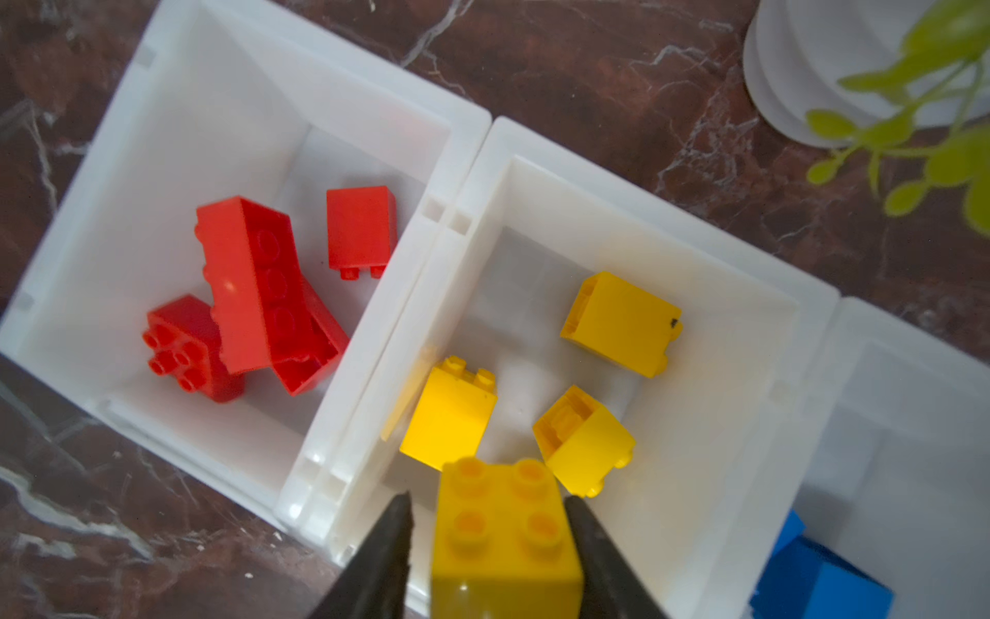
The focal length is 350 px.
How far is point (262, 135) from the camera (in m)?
0.169
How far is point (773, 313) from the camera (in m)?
0.115
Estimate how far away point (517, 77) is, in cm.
19.4
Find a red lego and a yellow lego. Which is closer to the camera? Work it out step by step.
Red lego: at (362, 235), depth ≈ 17.7 cm
Yellow lego: at (507, 564), depth ≈ 6.8 cm
Compare the depths: 6.8 < 17.7
Closer to the camera: yellow lego
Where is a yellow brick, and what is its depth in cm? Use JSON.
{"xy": [459, 398], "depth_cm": 15.4}
